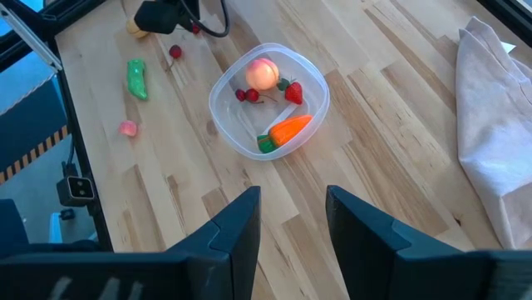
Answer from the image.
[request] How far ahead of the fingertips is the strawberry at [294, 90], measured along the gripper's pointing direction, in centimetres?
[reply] 33.7
